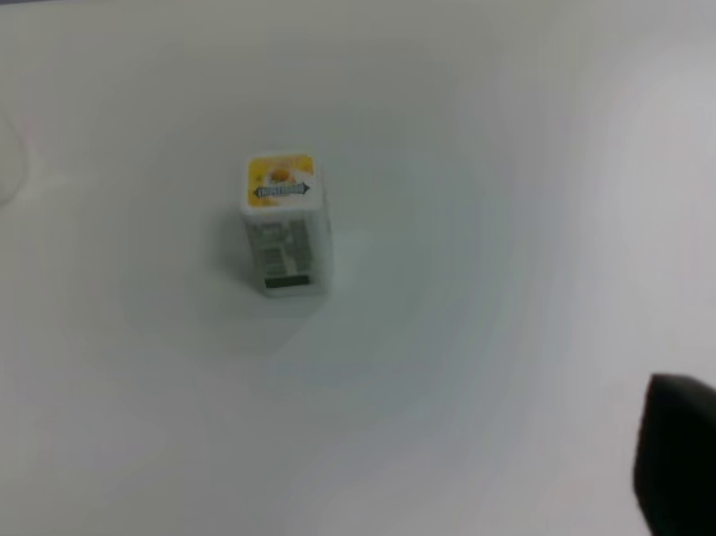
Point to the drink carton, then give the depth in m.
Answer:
(282,224), 0.390 m

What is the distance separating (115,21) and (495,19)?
284mm

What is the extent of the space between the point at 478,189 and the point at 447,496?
7.70 inches

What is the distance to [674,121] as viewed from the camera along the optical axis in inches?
20.24

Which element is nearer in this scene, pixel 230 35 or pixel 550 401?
pixel 550 401

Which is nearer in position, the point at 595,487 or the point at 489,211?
the point at 595,487

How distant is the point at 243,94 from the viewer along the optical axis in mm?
547

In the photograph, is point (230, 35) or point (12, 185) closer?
point (12, 185)

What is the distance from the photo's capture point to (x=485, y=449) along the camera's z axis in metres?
0.388

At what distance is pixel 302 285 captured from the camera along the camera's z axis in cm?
43.8

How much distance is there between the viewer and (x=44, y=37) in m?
0.591

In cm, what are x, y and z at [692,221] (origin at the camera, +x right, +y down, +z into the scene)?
(19.5, -2.7, 46.5)

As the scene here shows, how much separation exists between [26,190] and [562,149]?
0.340 m

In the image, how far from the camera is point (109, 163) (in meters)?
0.513

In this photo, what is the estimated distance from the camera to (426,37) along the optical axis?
22.57 inches

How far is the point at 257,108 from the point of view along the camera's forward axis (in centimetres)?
53.8

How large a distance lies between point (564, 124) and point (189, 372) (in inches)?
11.26

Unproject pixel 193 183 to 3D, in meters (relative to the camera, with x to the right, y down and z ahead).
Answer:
(-0.104, -0.054, 0.501)
